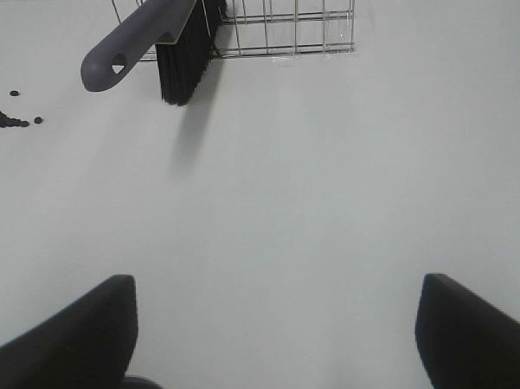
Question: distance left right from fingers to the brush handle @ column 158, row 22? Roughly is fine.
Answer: That's 11 centimeters to the left.

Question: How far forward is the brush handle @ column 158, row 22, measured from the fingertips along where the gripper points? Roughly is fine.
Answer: About 35 centimeters, forward only.

